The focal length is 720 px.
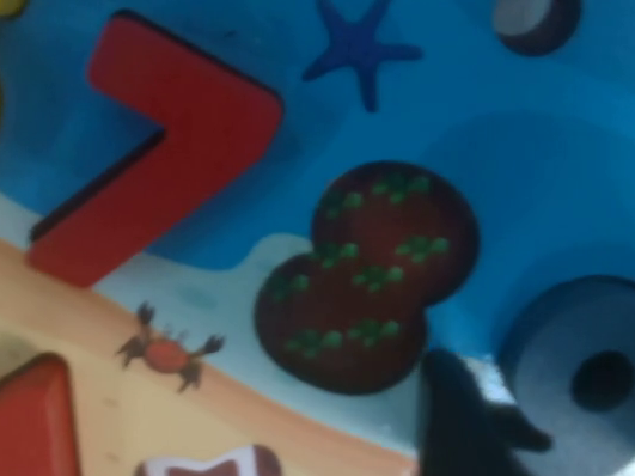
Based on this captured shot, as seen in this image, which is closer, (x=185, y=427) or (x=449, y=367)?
(x=449, y=367)

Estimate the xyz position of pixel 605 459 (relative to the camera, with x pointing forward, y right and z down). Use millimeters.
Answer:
(123, 49, 38)

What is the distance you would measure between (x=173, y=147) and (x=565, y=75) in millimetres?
60

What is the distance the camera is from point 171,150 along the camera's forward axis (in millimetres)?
107

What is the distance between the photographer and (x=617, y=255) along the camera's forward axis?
120 millimetres

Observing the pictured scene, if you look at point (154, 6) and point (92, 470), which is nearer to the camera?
point (154, 6)

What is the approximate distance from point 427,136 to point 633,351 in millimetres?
48

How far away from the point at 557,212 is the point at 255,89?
52 millimetres

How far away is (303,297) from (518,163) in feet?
0.13

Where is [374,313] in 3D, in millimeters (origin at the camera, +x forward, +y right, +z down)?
(122, 10, 13)

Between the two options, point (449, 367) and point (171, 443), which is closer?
point (449, 367)

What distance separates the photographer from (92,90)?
0.11 m

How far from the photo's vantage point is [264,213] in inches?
4.59

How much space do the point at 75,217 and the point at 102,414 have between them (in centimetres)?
3.8

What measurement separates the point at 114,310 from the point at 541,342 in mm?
70

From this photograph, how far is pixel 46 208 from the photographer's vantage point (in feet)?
0.38

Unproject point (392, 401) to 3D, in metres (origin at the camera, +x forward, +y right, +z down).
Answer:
(0.126, 0.013, 0.029)

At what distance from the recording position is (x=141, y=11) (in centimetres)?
10.7

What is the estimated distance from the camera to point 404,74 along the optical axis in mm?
111

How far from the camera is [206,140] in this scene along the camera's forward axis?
0.11 m

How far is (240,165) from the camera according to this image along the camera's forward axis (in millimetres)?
108
